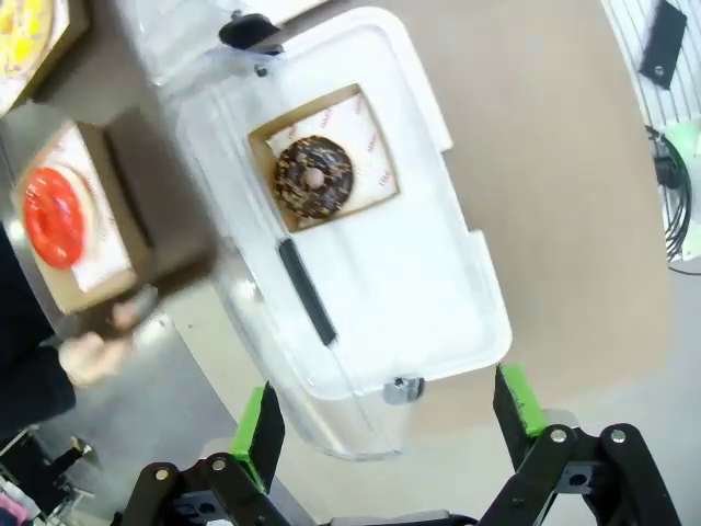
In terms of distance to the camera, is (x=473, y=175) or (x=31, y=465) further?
(x=31, y=465)

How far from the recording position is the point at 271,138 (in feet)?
1.376

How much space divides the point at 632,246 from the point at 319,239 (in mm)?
419

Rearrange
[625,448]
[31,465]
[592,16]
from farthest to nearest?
[31,465]
[592,16]
[625,448]

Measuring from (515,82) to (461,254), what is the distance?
0.697ft

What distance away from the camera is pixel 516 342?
498mm

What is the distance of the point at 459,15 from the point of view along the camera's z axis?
0.366 m

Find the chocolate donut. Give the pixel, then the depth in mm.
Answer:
[314,176], 426 mm

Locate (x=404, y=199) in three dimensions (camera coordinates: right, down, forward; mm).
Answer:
(69, -79, 432)

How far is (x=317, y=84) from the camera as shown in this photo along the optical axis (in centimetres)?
39.6

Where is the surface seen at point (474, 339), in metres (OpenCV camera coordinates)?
(0.168, 0.086, 0.482)

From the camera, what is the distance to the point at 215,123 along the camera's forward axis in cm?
42.1

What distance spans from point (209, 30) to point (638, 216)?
585 mm

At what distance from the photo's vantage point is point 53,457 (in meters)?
2.751

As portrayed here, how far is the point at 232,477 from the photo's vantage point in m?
0.094

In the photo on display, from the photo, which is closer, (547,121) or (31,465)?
(547,121)

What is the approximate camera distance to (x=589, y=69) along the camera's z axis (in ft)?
1.211

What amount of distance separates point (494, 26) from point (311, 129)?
0.243 metres
